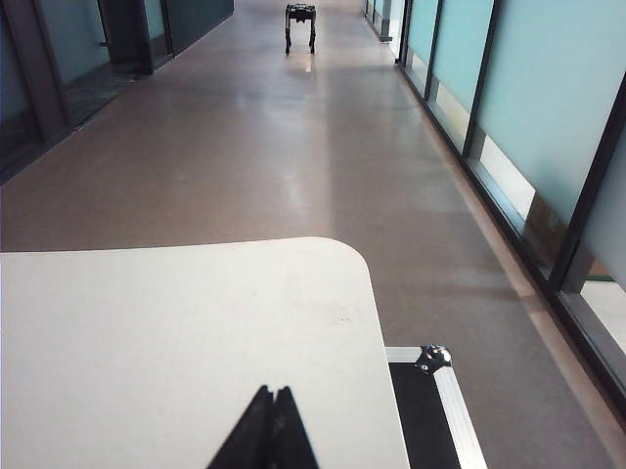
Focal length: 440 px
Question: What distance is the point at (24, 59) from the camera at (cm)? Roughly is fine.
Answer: 206 cm.

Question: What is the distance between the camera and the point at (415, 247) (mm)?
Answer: 1676 mm.

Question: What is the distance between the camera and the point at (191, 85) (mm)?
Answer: 3306 mm.

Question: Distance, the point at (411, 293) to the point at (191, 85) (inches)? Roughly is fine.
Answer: 102 in.

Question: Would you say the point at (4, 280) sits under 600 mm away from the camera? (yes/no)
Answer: Yes.

